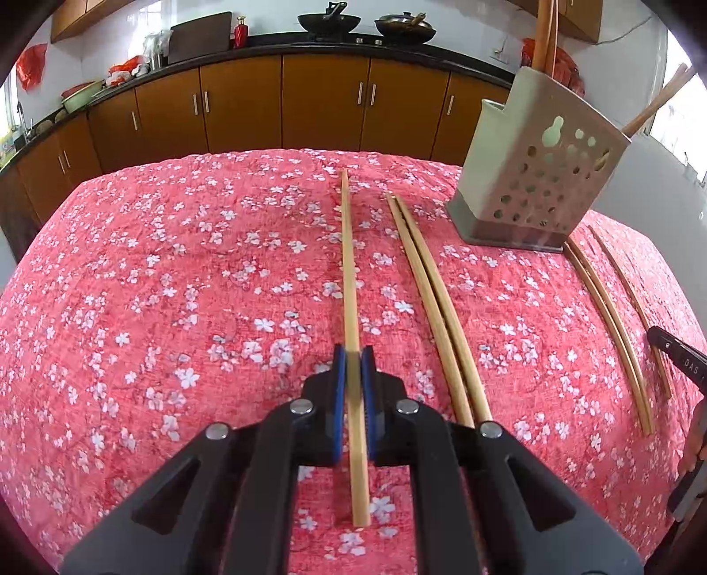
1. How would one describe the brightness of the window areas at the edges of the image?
Very bright and overexposed
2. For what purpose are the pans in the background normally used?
Cooking food
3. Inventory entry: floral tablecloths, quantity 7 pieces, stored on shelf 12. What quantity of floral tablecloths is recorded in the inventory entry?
7 pieces
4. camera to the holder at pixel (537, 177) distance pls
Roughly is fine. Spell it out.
fifteen centimetres
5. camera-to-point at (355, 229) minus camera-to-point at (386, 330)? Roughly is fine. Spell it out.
five centimetres
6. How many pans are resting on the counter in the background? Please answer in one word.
Two
